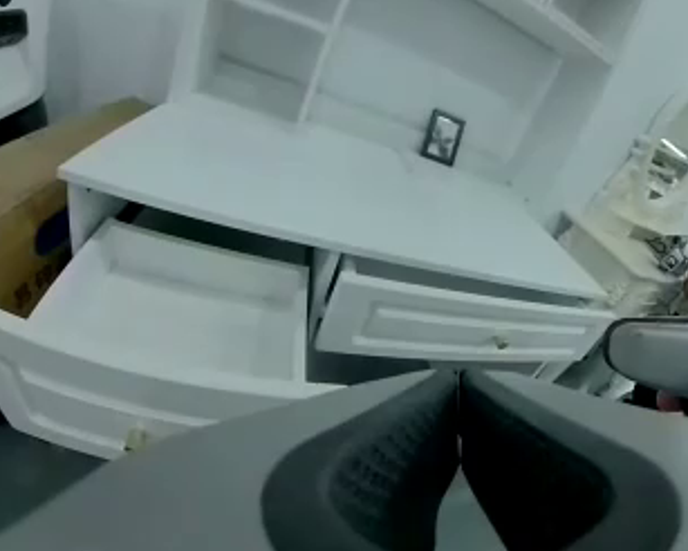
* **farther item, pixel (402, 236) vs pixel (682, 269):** pixel (682, 269)
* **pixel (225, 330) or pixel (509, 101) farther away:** pixel (509, 101)
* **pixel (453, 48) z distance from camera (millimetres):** 850
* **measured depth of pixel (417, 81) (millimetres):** 920
